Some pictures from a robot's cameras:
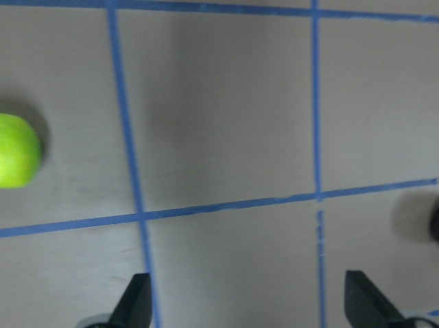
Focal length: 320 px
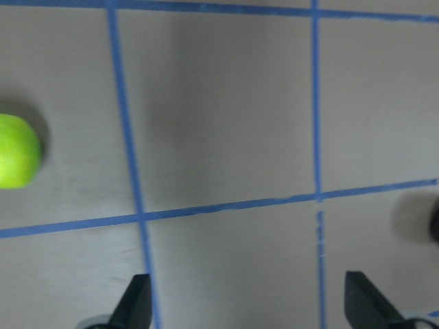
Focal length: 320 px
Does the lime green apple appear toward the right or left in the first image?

Left.

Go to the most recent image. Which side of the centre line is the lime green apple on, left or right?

Left.

